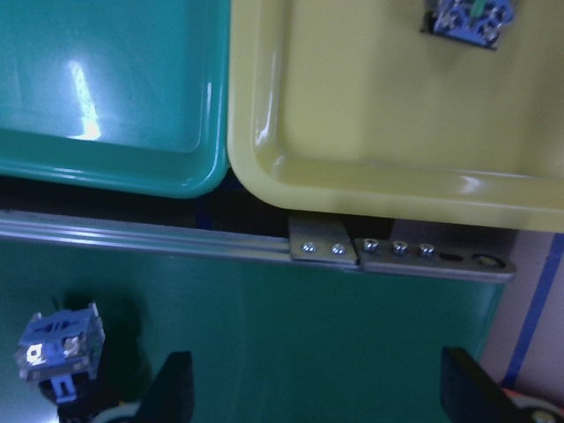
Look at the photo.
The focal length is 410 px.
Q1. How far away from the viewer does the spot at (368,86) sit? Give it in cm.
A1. 23.4cm.

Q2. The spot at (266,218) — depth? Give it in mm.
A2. 267mm.

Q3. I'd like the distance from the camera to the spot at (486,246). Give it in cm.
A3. 27.4cm.

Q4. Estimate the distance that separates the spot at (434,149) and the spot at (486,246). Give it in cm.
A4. 8.1cm.

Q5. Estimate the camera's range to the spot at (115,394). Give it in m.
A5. 0.226m.

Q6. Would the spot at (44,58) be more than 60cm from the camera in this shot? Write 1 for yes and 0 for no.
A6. 0

